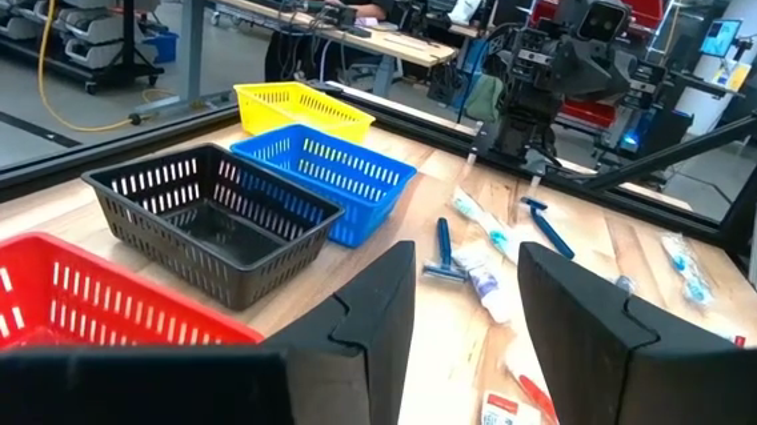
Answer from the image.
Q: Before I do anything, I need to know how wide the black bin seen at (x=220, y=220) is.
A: About 16.1 centimetres.
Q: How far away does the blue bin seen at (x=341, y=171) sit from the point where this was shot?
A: Approximately 49.0 centimetres.
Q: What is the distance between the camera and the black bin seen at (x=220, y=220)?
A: I'd estimate 38.4 centimetres.
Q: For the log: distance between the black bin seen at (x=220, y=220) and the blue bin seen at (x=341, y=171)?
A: 14.6 centimetres
